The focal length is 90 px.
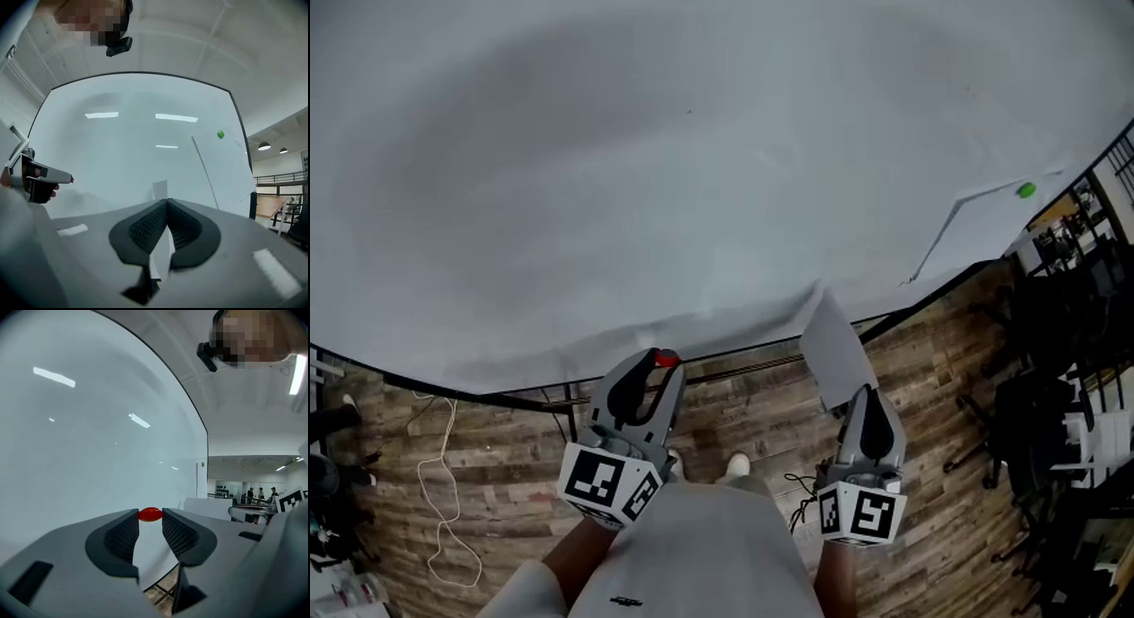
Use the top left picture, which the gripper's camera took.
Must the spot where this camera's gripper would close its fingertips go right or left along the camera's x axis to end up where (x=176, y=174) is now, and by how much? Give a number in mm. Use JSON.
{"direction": "right", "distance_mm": 56}

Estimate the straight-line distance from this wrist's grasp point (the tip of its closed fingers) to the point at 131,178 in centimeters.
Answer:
16.4

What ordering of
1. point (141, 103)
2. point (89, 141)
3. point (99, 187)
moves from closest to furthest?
point (99, 187) → point (89, 141) → point (141, 103)

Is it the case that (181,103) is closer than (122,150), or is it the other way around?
(122,150)

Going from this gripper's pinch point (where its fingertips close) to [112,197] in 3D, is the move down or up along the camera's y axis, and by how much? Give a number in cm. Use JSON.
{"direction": "down", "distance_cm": 7.1}

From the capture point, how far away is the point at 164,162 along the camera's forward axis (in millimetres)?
265

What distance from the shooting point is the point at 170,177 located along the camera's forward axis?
0.254 m

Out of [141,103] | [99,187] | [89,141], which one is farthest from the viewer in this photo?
[141,103]

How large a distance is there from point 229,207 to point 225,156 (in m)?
0.186

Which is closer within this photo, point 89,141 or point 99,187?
point 99,187

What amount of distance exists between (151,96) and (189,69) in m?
1.771

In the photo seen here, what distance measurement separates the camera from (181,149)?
27.4cm

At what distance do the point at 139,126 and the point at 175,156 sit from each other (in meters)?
0.151

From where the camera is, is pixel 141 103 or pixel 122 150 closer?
pixel 122 150

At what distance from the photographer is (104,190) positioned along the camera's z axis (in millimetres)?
245

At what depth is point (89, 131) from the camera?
287 millimetres

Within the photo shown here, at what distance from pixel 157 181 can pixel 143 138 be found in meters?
0.135

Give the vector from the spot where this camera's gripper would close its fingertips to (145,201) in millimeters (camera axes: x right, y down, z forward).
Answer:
(-36, 80, 133)

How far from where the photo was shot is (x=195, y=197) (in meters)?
0.239

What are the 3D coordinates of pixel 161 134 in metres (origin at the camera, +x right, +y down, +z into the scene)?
(0.023, -0.063, 0.285)

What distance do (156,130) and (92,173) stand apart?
241 mm

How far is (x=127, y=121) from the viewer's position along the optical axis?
0.970ft

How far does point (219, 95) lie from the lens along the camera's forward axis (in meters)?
0.344

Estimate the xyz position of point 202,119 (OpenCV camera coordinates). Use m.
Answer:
(0.182, -0.134, 0.303)

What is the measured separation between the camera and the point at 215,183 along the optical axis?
0.808 ft

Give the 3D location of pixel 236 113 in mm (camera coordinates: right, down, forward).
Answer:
(408, -208, 320)

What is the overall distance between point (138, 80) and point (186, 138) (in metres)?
0.345
